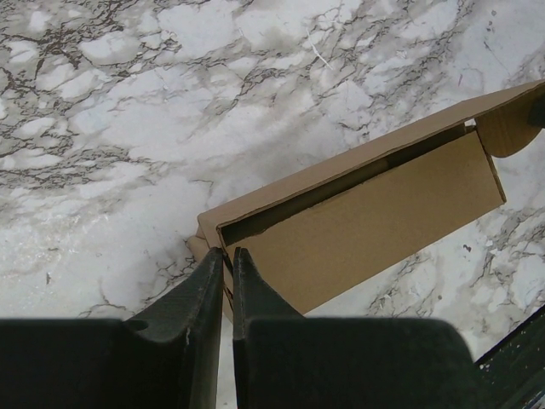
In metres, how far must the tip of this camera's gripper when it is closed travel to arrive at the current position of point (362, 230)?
0.080

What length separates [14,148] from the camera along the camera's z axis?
0.228 meters

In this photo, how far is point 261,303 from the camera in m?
0.089

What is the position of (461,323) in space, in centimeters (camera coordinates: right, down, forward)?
(16.7, 10.6, 33.7)

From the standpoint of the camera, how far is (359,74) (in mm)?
318

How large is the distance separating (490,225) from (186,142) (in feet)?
0.941

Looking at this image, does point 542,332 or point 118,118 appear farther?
point 542,332

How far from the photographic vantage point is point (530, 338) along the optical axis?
0.362 metres

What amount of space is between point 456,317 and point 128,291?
27.9cm

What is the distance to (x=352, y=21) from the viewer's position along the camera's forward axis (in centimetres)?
31.9

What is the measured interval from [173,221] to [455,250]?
249 millimetres

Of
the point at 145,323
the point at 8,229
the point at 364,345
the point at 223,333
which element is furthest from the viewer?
the point at 223,333

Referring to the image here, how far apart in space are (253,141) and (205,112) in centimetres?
4.2

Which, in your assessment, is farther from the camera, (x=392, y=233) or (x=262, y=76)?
(x=262, y=76)

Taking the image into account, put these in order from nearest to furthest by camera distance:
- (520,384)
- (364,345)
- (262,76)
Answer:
(364,345)
(262,76)
(520,384)

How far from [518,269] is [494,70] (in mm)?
192

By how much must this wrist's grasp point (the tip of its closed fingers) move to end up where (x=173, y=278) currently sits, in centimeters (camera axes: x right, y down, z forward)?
(-5.3, 3.2, 10.8)

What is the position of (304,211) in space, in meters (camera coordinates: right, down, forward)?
(0.016, 0.004, 0.186)

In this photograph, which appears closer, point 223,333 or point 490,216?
point 223,333

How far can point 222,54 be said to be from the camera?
279 millimetres

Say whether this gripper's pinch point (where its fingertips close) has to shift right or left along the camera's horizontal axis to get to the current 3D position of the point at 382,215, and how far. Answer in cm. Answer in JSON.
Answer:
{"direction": "right", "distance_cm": 7.6}

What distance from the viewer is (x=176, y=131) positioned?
26.4 centimetres

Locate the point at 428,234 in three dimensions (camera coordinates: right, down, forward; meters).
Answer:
(0.086, 0.017, 0.209)

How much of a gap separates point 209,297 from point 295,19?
0.273 m

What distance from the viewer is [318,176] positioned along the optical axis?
176mm

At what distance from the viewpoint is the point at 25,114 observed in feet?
0.758

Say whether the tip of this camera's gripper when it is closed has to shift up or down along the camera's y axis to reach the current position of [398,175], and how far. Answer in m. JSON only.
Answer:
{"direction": "up", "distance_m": 0.036}
